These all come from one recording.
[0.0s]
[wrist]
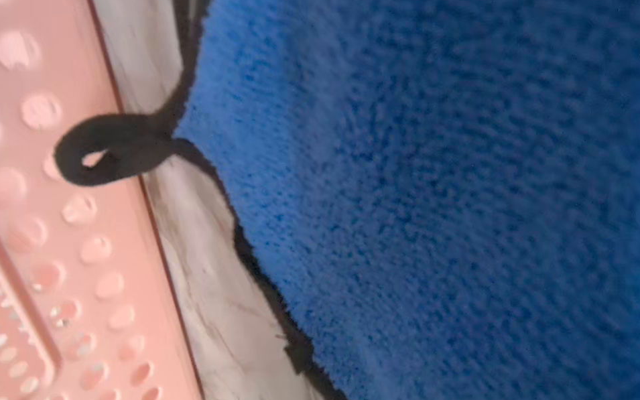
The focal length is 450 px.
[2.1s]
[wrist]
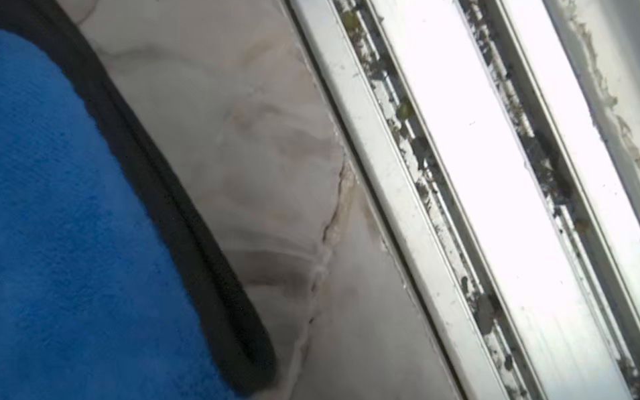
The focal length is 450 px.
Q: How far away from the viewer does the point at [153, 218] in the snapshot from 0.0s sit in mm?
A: 160
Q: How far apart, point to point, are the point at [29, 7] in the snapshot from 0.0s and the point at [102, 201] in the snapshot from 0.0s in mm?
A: 53
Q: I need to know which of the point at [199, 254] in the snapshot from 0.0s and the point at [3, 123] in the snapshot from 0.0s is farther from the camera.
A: point at [199, 254] in the snapshot from 0.0s
